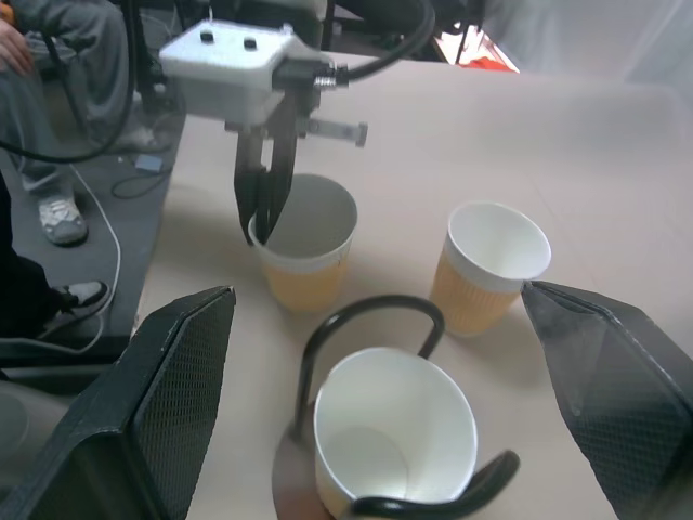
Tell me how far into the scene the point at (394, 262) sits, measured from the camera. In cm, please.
37.1
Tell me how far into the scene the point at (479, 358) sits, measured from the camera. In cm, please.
32.0
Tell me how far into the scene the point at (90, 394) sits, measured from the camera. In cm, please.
6.1
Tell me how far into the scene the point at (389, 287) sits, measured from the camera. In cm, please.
35.1
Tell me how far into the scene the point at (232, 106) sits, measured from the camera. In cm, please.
18.1
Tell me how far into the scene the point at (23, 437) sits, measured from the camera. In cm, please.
35.7
